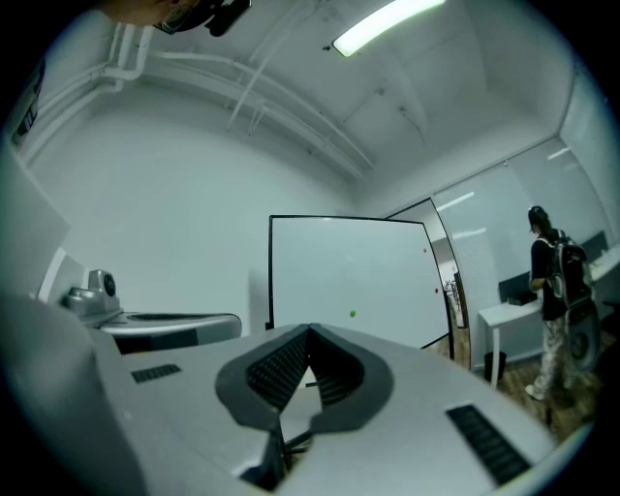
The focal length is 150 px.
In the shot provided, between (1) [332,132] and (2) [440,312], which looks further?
(1) [332,132]

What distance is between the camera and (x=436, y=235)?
1.636 metres

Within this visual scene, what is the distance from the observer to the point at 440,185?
158.6cm

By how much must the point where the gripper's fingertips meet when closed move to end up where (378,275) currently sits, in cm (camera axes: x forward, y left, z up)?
(68.8, -40.0, -10.4)

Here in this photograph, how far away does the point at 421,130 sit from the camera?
156.0 centimetres

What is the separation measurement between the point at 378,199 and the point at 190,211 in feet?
8.510

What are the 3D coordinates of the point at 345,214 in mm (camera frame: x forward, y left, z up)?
(2232, -549, 538)

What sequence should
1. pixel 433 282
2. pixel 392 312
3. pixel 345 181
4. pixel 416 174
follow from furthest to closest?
pixel 345 181 → pixel 416 174 → pixel 433 282 → pixel 392 312

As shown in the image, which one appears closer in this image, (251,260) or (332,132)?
(251,260)

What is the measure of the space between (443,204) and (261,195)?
2.323m

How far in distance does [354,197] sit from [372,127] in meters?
1.316

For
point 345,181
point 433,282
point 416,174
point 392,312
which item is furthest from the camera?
point 345,181

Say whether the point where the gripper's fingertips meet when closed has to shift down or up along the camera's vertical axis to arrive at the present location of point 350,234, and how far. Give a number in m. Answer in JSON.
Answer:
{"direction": "up", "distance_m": 0.136}

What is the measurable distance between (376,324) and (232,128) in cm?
222.9

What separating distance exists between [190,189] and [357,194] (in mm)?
2654

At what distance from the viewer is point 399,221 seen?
39.06 inches

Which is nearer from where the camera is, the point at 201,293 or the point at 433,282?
the point at 201,293

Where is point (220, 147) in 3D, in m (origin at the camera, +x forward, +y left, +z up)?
(1.096, 0.858, 0.962)

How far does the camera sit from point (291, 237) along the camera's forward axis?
784 mm

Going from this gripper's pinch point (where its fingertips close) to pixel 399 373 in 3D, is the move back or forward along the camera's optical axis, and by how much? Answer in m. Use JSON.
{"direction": "back", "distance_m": 0.057}

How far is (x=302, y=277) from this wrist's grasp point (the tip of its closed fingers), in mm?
619

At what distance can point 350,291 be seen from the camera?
0.734 m

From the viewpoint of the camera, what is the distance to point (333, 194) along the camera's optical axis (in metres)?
2.201

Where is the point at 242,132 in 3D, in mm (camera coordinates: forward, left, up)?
(1340, 788, 1354)

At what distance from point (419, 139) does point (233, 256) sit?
3.147 metres

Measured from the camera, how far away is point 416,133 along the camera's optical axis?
1811 mm

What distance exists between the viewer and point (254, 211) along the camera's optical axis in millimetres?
1163
